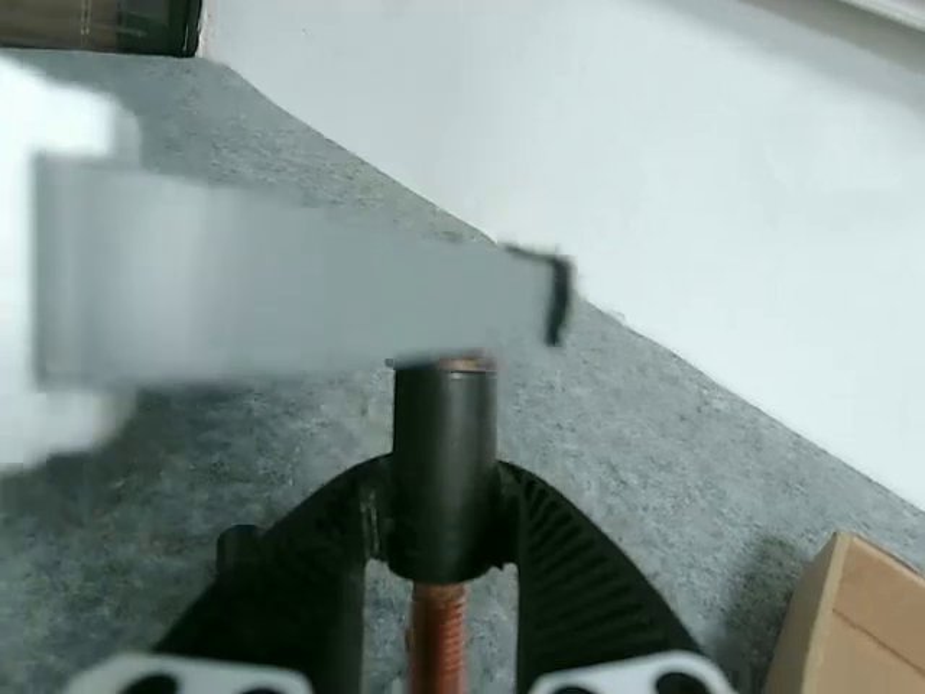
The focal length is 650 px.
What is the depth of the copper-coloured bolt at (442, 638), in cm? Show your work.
True size: about 1.0 cm
Edge pixels: (408, 639), (464, 638)
Size in pixels = sqrt((464 - 408)^2 + (639 - 638)^2) = 56 px
Distance from the camera = focal length * true size / size in pixels = 650 * 1.0 / 56 = 11.6 cm
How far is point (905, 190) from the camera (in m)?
0.376
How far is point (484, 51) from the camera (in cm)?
50.3
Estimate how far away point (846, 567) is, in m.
0.298
